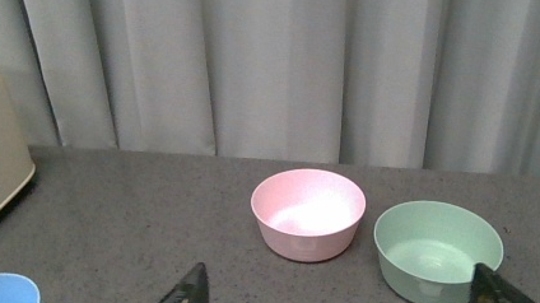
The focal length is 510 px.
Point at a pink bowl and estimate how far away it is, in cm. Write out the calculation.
Location: (308, 210)
Endpoints: (255, 215), (362, 215)
Span in pixels = 362 - 255 = 107 px
Actual span: about 11.3 cm
Depth = focal length * actual span / span in pixels = 510 * 11.3 / 107 = 53.9 cm
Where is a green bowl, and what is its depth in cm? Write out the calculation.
Location: (431, 242)
Endpoints: (380, 255), (502, 255)
Span in pixels = 502 - 380 = 122 px
Actual span: about 11.5 cm
Depth = focal length * actual span / span in pixels = 510 * 11.5 / 122 = 48.1 cm
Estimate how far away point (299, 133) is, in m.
0.671
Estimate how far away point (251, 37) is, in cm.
61.4
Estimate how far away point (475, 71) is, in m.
0.636
